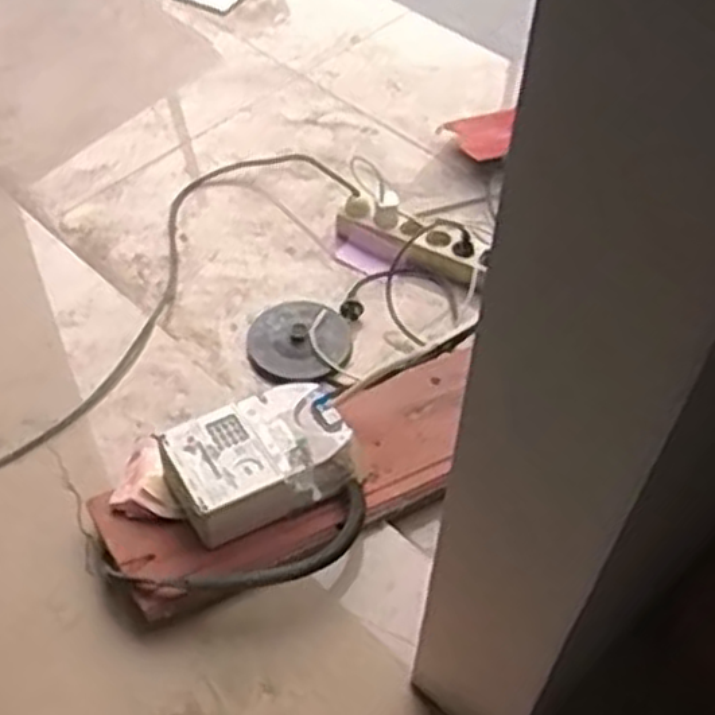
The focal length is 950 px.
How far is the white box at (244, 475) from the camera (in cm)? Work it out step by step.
Edge pixels: (175, 500), (348, 425)
True span ≈ 22.3 cm
Apparent span = √((348 − 175)² + (500 − 425)²) = 189 px
Distance = focal length × true span ÷ apparent span = 950 × 22.3 ÷ 189 = 112.1 cm
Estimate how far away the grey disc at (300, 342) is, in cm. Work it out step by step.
Edge pixels: (245, 342), (354, 342)
True span ≈ 15.4 cm
Apparent span = 354 − 245 = 109 px
Distance = focal length × true span ÷ apparent span = 950 × 15.4 ÷ 109 = 134.2 cm
